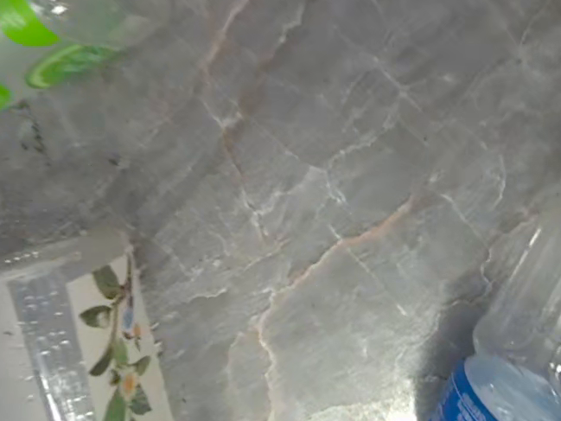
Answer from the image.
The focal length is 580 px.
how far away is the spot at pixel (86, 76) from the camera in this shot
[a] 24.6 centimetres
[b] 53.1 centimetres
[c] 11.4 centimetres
[a] 24.6 centimetres

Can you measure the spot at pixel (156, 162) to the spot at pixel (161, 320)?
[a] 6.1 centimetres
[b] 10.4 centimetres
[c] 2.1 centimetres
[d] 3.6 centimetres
[a] 6.1 centimetres

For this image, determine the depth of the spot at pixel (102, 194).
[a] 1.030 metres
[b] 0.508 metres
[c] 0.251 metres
[c] 0.251 metres

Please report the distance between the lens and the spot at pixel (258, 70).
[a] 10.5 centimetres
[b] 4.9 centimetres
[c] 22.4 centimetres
[c] 22.4 centimetres

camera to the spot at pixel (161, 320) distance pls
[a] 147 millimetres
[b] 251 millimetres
[b] 251 millimetres

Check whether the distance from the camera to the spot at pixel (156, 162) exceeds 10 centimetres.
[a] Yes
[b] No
[a] Yes

